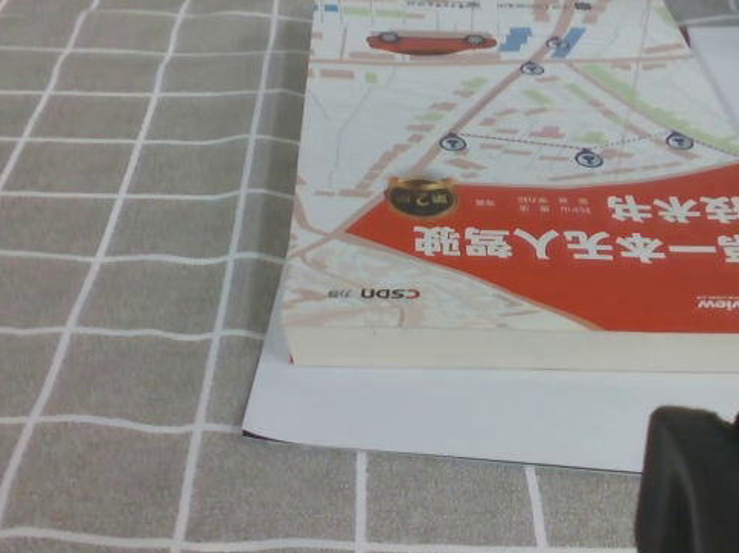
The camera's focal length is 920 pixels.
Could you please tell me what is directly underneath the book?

A flat white item that looks like paper is directly underneath the book.

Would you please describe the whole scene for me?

A thick book with a map design, a red car and a red band of Chinese text on its cover lies upside down from the camera's point of view. It rests on something flat and white, on a grey surface with a white grid pattern. A dark object, probably part of the gripper, pokes in at the lower right corner.

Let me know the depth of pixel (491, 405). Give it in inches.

11.0in

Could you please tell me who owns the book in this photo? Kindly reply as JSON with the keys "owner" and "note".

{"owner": null, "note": "The photo does not show who owns the book, so I cannot tell."}

